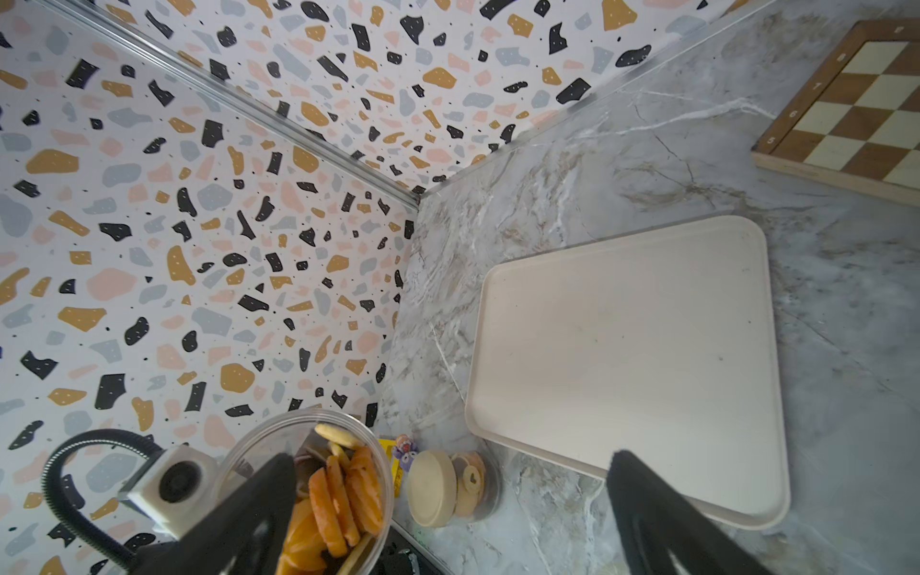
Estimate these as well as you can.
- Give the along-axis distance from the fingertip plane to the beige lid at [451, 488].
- about 18.9 cm
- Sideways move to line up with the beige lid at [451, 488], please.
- 0.5 cm left
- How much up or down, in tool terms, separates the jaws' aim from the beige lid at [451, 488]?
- 29.8 cm down
